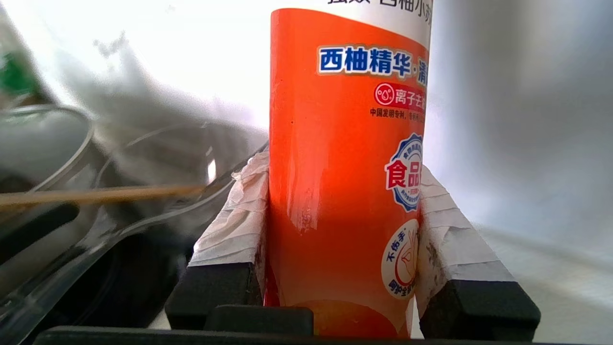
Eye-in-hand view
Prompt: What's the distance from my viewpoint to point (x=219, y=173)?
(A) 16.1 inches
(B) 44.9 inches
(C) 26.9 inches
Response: (A) 16.1 inches

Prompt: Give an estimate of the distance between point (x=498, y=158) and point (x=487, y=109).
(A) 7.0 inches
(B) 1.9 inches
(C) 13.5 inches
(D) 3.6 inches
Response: (B) 1.9 inches

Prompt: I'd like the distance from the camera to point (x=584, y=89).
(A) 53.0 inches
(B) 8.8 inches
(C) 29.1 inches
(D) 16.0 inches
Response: (B) 8.8 inches

